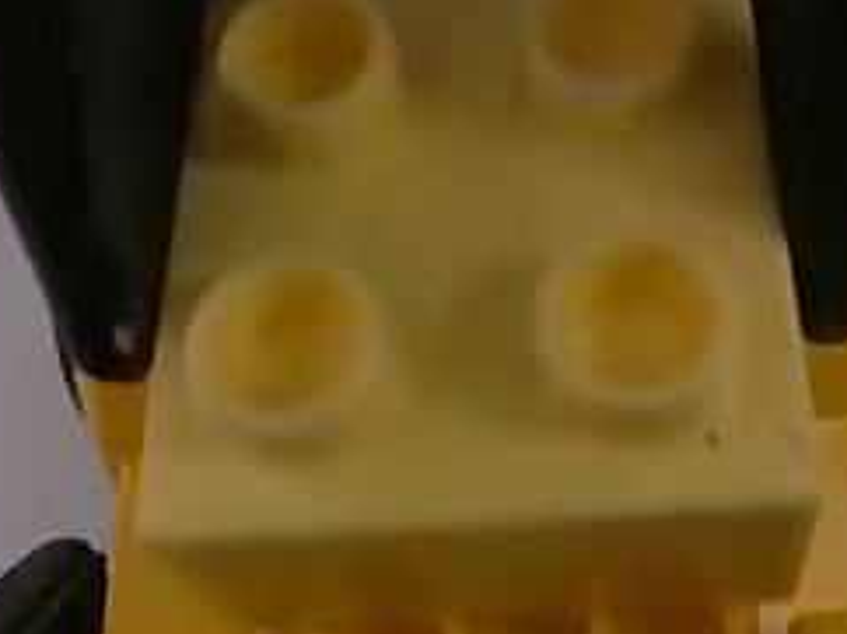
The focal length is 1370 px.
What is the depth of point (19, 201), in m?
0.067
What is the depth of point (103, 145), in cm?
6.6
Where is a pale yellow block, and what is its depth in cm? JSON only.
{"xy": [456, 302], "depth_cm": 6.9}
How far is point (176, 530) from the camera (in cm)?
6.6
